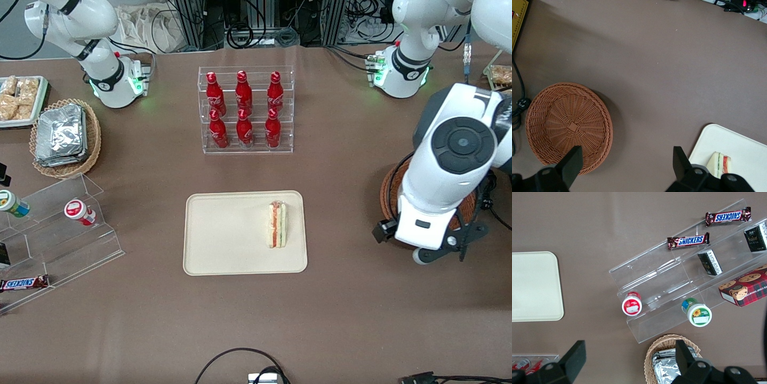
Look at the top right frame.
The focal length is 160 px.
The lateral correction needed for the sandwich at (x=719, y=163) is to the right.
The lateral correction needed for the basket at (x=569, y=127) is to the left.
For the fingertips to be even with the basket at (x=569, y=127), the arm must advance 34 centimetres.
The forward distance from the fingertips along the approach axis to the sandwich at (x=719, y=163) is 26 centimetres.
